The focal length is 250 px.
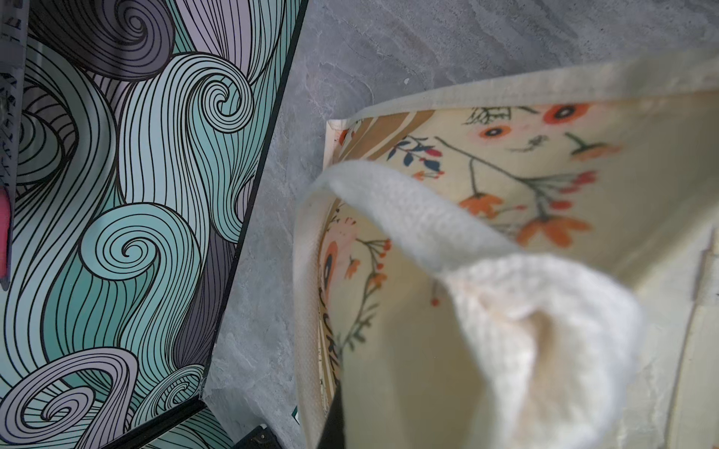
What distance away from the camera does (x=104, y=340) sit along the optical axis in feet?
1.475

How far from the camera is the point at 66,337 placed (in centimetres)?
40.4

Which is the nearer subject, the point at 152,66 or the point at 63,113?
the point at 63,113

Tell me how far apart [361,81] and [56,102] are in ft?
1.329

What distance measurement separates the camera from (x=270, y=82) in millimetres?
521

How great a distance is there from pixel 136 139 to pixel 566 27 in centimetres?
59.0

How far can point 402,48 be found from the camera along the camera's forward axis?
38.7 centimetres

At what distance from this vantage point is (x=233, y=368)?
24.12 inches

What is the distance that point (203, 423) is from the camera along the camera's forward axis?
635 mm

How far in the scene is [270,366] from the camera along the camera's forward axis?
0.547 meters

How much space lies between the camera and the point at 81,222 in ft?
1.206

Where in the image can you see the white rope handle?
(427, 225)

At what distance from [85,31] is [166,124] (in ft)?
0.406

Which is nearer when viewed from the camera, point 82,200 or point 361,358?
point 361,358

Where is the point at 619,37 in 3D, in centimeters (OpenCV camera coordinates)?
(28.0, -19.1, 26.7)

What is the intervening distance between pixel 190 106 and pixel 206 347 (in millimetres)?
534

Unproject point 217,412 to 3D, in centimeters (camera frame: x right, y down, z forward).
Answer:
(-35.5, 44.2, 64.9)

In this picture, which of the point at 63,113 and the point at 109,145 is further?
the point at 109,145
